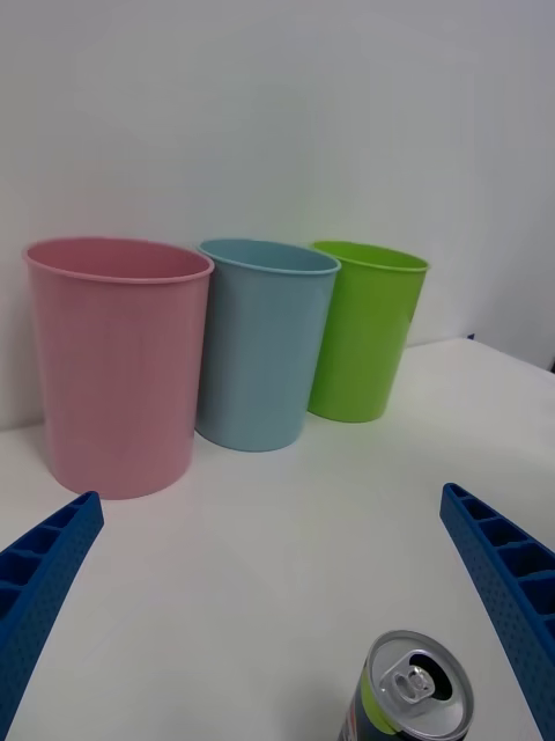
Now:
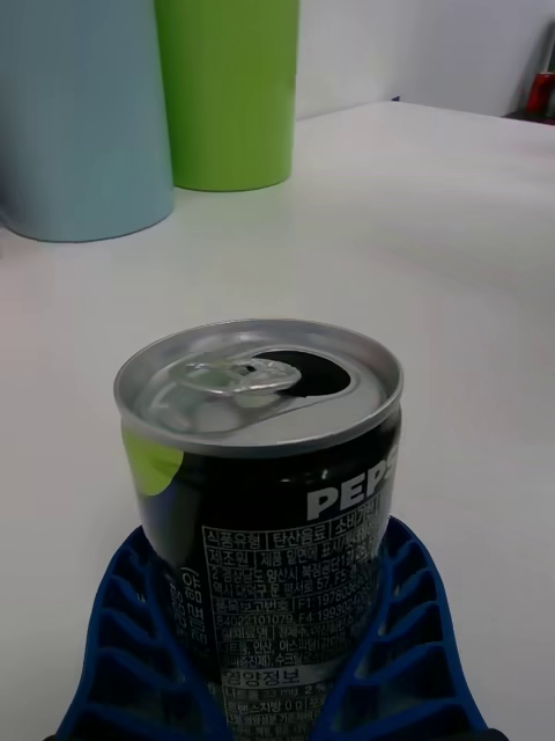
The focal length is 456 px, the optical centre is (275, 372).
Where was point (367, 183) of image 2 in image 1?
[443, 430]
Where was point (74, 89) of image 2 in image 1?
[274, 370]
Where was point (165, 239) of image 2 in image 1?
[300, 457]
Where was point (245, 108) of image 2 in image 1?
[367, 373]
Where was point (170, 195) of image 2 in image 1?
[304, 418]
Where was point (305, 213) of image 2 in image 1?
[397, 452]
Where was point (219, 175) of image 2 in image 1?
[338, 408]
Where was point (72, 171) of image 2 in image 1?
[255, 410]
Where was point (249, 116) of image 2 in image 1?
[368, 378]
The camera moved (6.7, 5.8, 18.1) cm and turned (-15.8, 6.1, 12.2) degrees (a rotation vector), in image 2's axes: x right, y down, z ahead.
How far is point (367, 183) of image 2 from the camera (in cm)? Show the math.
Same point in image 1: (443, 430)
Lens distortion: small
With the camera's turn undone = (443, 430) rotated by (15.8, -6.1, -12.2) degrees = (387, 273)
Parallax in y = 273 - 183 = 90 px
Pixels from centre = 273 - 372 = -99 px
Depth = (focal length · move down - pixels from centre · move ahead) / parallax = (456 · 5.8 - (-99) · 18.1) / 90 = (2644.8 - (-1791.9)) / 90 = 4436.7 / 90 = 49.3 cm
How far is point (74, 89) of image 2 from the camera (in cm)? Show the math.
Same point in image 1: (274, 370)
Lens distortion: small
With the camera's turn undone = (274, 370) rotated by (15.8, -6.1, -12.2) degrees = (210, 247)
Parallax in y = 247 - 89 = 158 px
Pixels from centre = 247 - 372 = -125 px
Depth = (focal length · move down - pixels from centre · move ahead) / parallax = (456 · 5.8 - (-125) · 18.1) / 158 = (2644.8 - (-2262.5)) / 158 = 4907.3 / 158 = 31.1 cm
